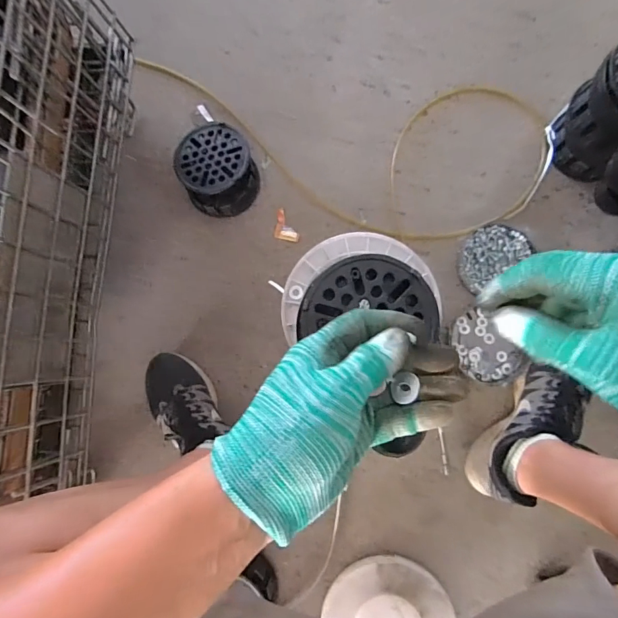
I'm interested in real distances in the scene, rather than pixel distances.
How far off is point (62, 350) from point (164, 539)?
0.39 m

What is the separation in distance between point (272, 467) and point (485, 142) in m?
0.72

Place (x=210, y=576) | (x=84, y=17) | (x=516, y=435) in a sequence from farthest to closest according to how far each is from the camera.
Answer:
(x=516, y=435), (x=84, y=17), (x=210, y=576)

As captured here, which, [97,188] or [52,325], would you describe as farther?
[97,188]

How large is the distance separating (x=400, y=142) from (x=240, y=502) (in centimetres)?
68.1

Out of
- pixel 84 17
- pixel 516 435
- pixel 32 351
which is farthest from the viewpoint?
pixel 516 435

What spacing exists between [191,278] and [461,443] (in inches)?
21.56

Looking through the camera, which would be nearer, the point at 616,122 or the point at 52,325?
the point at 52,325

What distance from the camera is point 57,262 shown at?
0.49m

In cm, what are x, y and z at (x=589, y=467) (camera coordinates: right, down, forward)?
(33.3, 18.8, 47.8)

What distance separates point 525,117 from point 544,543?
722 mm

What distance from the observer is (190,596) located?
0.20 m

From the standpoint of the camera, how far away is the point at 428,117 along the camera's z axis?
723 mm

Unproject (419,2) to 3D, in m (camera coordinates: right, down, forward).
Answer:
(0.198, -0.550, 0.722)

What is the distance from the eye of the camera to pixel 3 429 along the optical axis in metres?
0.45

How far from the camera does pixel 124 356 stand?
0.71 metres

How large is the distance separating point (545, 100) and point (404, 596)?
2.881 feet

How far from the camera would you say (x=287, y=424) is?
21.0 centimetres

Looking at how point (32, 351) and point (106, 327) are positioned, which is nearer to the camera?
point (32, 351)

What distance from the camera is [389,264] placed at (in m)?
0.41

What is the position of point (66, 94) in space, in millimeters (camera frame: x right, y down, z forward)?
(-310, -274, 514)

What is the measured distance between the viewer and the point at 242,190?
704 mm

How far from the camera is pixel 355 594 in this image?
64.3 centimetres
